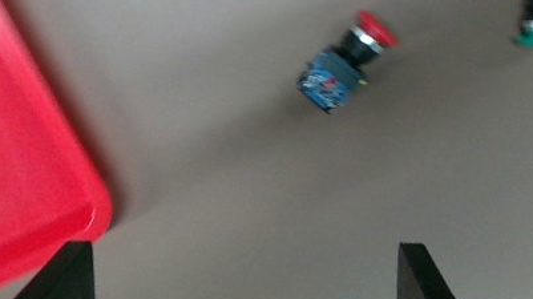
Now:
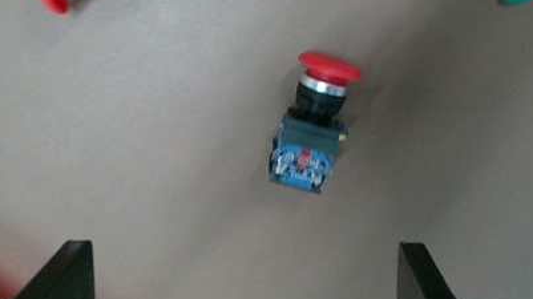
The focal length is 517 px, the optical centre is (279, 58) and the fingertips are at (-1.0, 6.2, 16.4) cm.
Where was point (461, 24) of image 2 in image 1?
[478, 41]
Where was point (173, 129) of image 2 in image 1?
[240, 21]
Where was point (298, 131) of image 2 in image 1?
[335, 64]
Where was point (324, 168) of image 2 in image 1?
[340, 97]
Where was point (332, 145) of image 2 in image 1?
[353, 84]
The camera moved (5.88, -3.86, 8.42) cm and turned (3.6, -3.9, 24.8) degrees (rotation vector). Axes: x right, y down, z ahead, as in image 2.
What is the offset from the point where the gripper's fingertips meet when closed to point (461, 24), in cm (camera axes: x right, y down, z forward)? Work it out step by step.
Match in image 1: (478, 41)
Lens distortion: small
Corrected for the turn = (478, 41) rotated by (-3.6, 3.9, -24.8) degrees = (498, -19)
Shift in y = -19 - 24 = -43 px
Pixels from centre = -19 - 58 = -77 px
Depth = (focal length * move down - pixels from centre * move ahead) / shift = (517 * (-3.86) - (-77) * 8.42) / (-43) = (-1995.62 - (-648.34)) / (-43) = -1347.28 / (-43) = 31.3 cm
Right of the camera = (x - centre x) * depth / focal length = (461 - 279) * 31.3 / 517 = 11.0 cm
Down from the camera = (y - centre y) * depth / focal length = (24 - 58) * 31.3 / 517 = -2.1 cm
Offset = (right, down, depth) - fingertips = (11.0, -2.1, 31.3) - (-1.0, 6.2, 16.4) = (12.0, -8.3, 14.9) cm
Between the fingers? no
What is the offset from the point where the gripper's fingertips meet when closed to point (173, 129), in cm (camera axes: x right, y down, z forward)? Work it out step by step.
Match in image 1: (240, 21)
Lens distortion: small
Corrected for the turn = (240, 21) rotated by (-3.6, 3.9, -24.8) degrees = (269, 65)
Shift in x = 269 - 173 = 96 px
Pixels from centre = 269 - 279 = -10 px
Depth = (focal length * move right - pixels from centre * move ahead) / shift = (517 * 5.88 - (-10) * 8.42) / 96 = (3039.96 - (-84.2)) / 96 = 3124.16 / 96 = 32.5 cm
Right of the camera = (x - centre x) * depth / focal length = (173 - 279) * 32.5 / 517 = -6.7 cm
Down from the camera = (y - centre y) * depth / focal length = (129 - 58) * 32.5 / 517 = 4.5 cm
Offset = (right, down, depth) - fingertips = (-6.7, 4.5, 32.5) - (-1.0, 6.2, 16.4) = (-5.7, -1.7, 16.1) cm
Between the fingers? no
